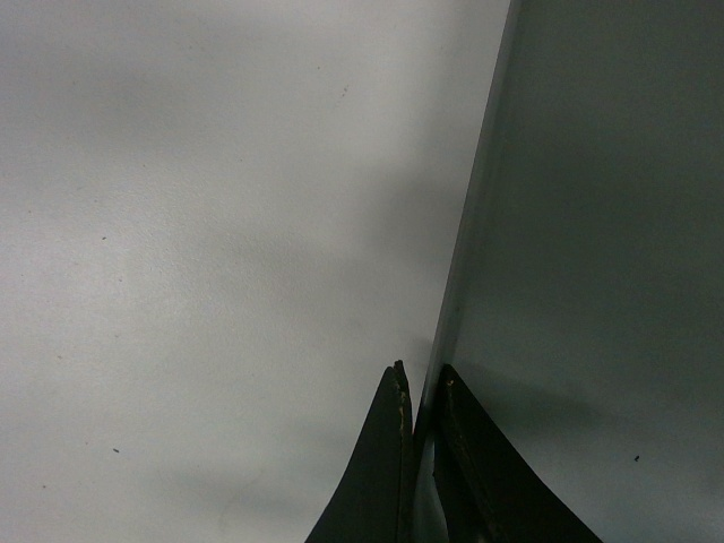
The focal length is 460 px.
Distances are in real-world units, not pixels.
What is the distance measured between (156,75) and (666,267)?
0.136 meters

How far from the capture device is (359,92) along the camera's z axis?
0.120 metres

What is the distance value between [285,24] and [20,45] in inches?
2.64

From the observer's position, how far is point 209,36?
11.7cm

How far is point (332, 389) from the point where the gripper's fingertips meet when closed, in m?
0.030

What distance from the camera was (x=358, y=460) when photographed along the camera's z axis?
0.233 feet

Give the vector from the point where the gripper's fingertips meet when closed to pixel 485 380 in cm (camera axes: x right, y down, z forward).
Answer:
(1.7, 0.1, 0.6)

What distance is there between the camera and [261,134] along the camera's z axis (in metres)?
0.119

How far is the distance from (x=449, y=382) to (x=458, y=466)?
0.65 inches

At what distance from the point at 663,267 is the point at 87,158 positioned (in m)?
0.146

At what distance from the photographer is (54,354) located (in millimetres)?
119

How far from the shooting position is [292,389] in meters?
0.121

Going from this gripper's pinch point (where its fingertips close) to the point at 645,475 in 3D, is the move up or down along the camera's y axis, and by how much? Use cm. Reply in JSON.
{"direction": "down", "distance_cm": 2.4}

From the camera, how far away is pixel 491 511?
64 millimetres

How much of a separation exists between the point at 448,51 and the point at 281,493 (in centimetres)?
12.6

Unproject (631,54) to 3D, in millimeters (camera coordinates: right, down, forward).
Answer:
(59, -52, 106)

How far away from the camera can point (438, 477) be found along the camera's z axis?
0.088 m

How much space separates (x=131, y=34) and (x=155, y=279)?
0.063m

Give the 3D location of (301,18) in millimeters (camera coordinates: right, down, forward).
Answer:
(-20, -68, 119)

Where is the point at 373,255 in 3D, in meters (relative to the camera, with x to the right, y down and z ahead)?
(-0.001, -0.007, 0.119)

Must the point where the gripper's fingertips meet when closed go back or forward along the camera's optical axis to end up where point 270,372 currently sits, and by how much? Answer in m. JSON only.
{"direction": "forward", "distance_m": 0.021}

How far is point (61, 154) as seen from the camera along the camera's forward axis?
0.385ft
